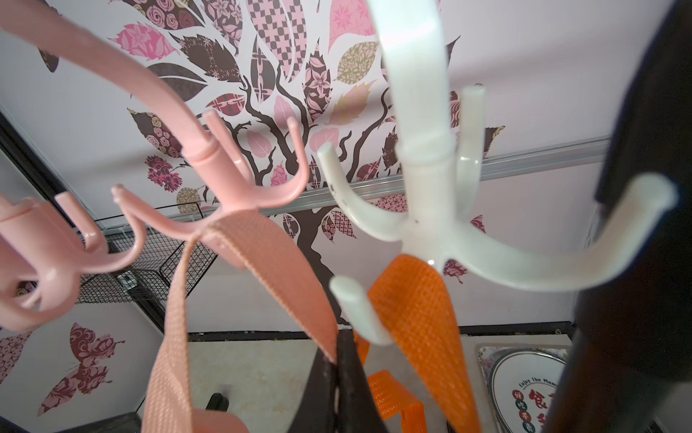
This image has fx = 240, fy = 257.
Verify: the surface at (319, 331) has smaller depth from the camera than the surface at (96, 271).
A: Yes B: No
A
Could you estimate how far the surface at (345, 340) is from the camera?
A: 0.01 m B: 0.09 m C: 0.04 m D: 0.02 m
B
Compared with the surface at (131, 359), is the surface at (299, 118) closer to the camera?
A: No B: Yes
B
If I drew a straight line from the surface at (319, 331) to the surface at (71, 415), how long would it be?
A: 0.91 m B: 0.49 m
A
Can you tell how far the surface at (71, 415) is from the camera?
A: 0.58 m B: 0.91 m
A
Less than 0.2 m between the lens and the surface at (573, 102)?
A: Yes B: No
B
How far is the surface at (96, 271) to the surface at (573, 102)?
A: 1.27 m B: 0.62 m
B
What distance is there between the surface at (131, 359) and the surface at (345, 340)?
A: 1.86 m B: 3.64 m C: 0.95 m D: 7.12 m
C
